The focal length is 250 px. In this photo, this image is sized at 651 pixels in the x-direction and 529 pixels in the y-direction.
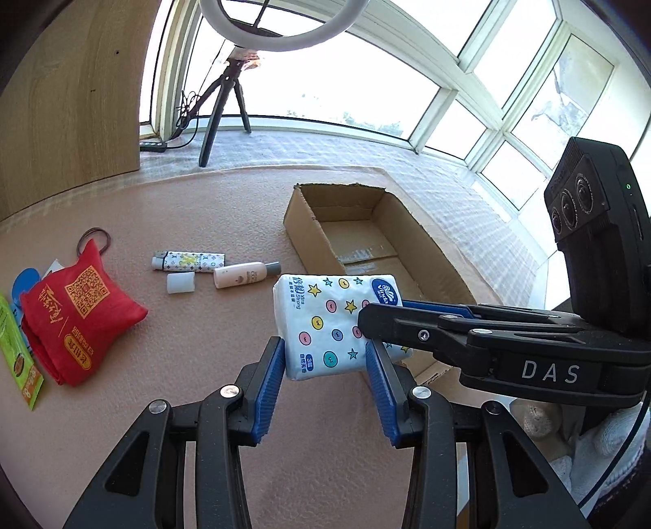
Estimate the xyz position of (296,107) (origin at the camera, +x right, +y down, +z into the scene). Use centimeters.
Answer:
(-8.1, -45.4, 55.5)

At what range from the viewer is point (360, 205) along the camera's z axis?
1.240ft

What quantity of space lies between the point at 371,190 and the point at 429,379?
0.911 feet

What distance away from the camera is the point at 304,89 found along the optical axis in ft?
1.695

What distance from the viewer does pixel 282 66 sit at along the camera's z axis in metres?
0.433

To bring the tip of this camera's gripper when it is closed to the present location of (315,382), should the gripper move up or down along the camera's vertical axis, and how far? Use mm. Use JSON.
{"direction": "down", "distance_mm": 64}

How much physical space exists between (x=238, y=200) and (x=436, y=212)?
0.476 meters

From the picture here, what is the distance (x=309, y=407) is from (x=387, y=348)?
118 mm

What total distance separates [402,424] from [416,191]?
0.646m

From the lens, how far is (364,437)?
0.659 ft

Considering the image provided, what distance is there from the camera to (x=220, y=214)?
30.4cm

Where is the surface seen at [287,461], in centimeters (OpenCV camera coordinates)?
(-3.3, 15.3, 16.6)

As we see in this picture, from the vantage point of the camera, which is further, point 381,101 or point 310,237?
point 381,101

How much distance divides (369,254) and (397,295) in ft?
0.683

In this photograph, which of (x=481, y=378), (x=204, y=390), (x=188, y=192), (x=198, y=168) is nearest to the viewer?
(x=481, y=378)

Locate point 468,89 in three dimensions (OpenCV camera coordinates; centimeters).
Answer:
(56.1, -74.6, 66.3)

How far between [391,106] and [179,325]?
34.93 inches

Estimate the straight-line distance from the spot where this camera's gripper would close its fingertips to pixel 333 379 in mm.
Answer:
117

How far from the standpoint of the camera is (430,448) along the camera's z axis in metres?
0.051

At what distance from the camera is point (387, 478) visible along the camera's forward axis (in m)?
0.178

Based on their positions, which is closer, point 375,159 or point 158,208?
point 158,208

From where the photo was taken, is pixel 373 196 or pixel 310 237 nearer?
pixel 310 237

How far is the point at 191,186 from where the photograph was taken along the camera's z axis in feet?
1.032

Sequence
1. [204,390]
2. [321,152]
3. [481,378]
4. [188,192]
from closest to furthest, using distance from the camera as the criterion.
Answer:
1. [481,378]
2. [204,390]
3. [188,192]
4. [321,152]

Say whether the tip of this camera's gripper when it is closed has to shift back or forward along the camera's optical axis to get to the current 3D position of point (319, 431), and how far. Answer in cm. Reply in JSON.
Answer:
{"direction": "forward", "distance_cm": 6.2}

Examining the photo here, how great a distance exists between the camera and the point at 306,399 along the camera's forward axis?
0.682 ft

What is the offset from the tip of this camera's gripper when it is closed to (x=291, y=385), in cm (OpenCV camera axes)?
(-3.2, 6.3, 8.1)
